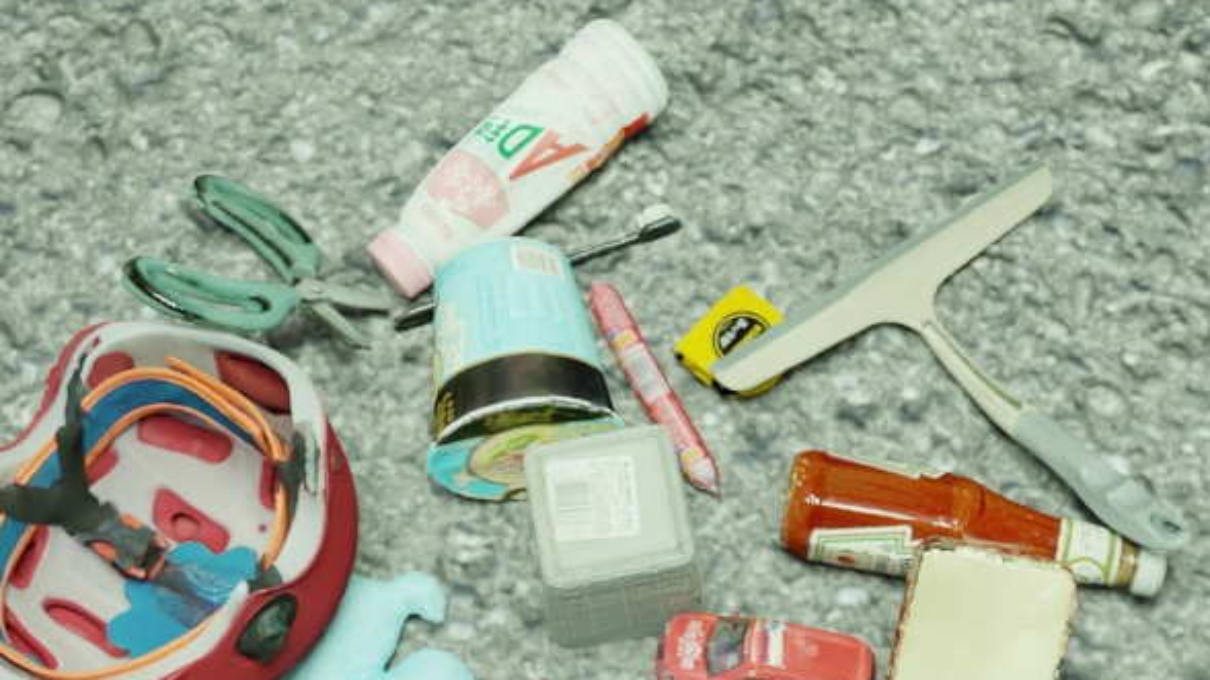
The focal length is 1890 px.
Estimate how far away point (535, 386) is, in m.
1.00
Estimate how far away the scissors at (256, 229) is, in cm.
106.7
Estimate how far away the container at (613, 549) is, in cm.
100.7
